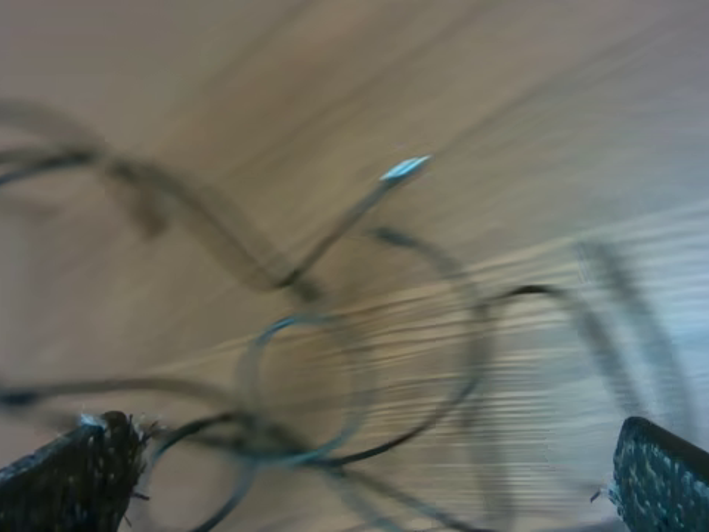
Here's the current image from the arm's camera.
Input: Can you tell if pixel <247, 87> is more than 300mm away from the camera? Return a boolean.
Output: true
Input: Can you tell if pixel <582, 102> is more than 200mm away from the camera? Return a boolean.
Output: true
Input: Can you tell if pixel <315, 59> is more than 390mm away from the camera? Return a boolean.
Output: true
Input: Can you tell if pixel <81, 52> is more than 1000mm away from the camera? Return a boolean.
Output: false
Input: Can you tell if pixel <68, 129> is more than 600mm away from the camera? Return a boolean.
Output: true
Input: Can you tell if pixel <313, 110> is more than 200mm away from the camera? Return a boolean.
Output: true
